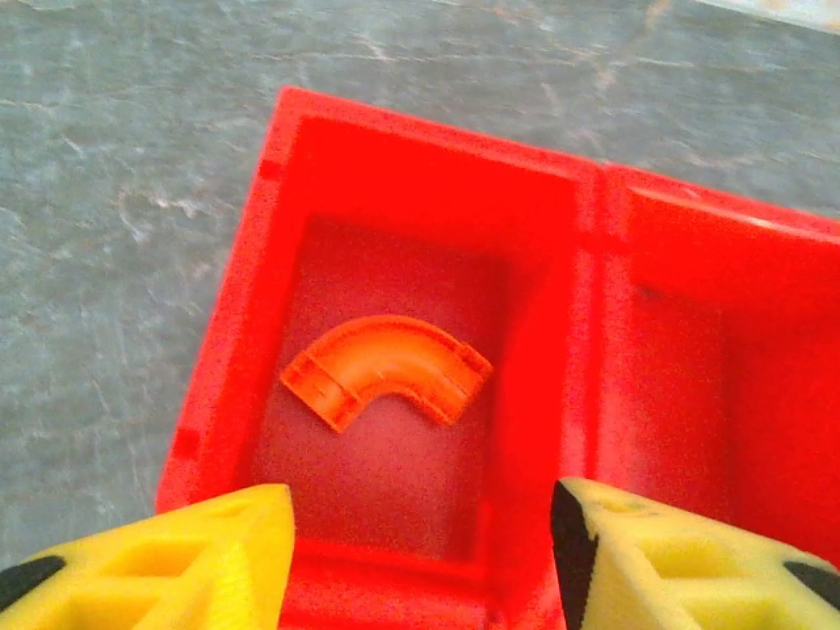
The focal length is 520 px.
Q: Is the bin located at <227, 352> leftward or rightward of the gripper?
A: left
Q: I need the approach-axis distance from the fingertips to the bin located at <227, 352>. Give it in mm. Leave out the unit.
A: 60
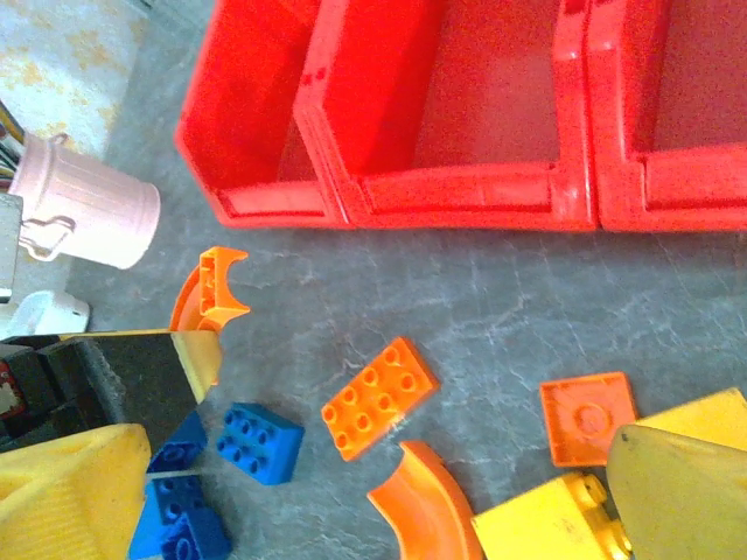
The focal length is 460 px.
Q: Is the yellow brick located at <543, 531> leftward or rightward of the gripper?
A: right
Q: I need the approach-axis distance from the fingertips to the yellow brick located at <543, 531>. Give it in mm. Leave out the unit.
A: 31
